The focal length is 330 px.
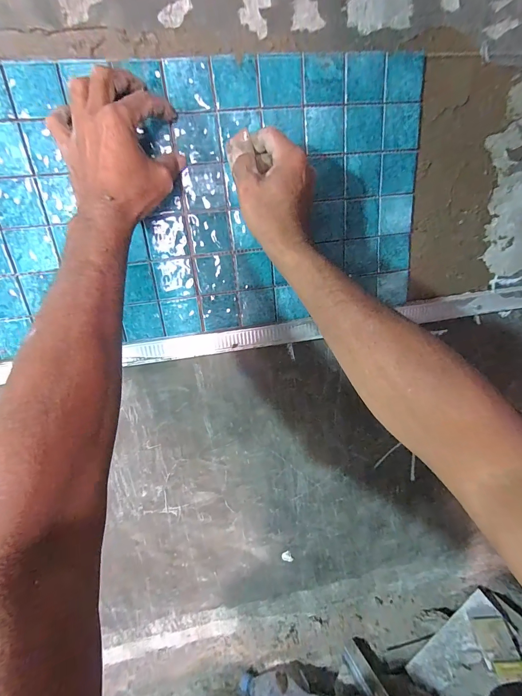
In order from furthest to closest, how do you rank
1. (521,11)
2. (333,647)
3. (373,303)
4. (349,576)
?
1. (333,647)
2. (349,576)
3. (521,11)
4. (373,303)

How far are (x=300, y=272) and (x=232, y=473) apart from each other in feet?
1.22

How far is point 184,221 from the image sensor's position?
1.322ft

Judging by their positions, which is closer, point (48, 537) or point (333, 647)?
point (48, 537)

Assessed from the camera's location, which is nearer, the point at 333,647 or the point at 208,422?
the point at 208,422

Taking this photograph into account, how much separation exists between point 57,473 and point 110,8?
17.42 inches

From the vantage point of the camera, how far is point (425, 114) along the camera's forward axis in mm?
420

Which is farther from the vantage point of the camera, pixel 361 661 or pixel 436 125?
pixel 361 661

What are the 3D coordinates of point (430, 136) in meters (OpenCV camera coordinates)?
(0.221, -0.276, 0.428)

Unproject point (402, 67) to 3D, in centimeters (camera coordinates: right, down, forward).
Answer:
(16.8, -33.4, 39.2)

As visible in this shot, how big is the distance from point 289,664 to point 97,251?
3.245 feet

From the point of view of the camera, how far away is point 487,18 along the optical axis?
1.307 ft

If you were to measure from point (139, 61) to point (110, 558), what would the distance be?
28.03 inches

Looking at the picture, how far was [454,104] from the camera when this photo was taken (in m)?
0.42

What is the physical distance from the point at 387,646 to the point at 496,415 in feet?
3.06

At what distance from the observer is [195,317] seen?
0.44 m

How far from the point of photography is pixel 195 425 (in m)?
0.51

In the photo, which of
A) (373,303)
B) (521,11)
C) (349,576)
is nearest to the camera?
(373,303)

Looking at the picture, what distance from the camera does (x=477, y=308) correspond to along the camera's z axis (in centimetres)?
51.0

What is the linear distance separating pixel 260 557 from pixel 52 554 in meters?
0.56

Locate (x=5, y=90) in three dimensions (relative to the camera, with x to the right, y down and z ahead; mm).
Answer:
(-258, -260, 332)

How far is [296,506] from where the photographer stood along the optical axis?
23.77 inches

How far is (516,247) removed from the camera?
51.2cm
